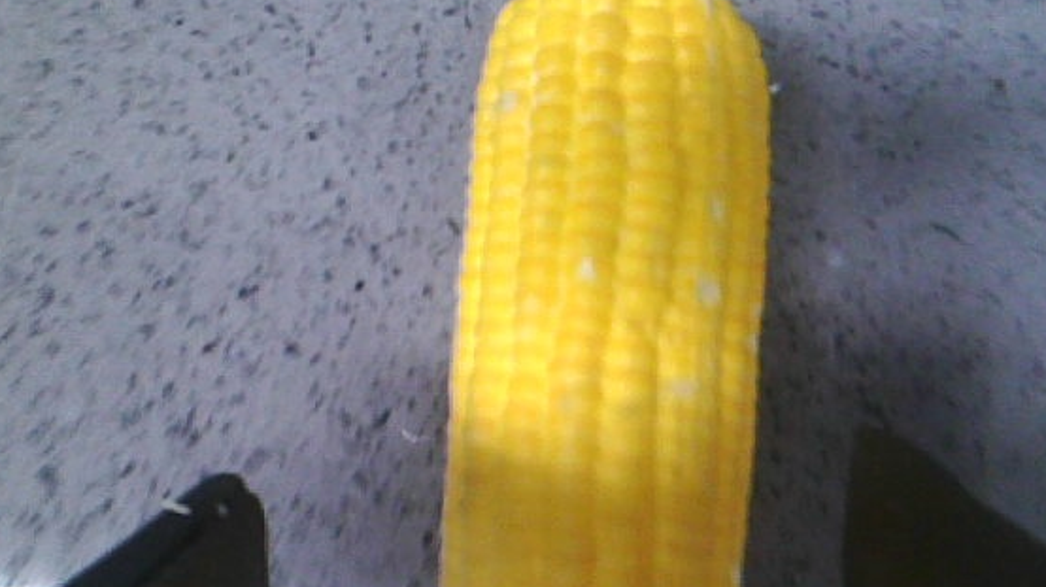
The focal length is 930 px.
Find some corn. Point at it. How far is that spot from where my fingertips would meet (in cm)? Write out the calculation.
Where the fingertips would meet: pixel (569, 535), depth ≈ 11.7 cm
Corn: pixel (612, 282), depth ≈ 13.3 cm
Ahead = object depth − fingertip depth = 13.3 − 11.7 = 1.6 cm
Right of the fingertips ≈ 0.7 cm
Down from the fingertips ≈ -3.2 cm
Straight-line distance = √(ahead² + right² + down²) = √(1.6² + 0.7² + (-3.2)²) = 3.6 cm
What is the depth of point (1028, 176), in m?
0.185
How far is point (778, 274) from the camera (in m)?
0.181
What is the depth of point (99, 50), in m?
0.183
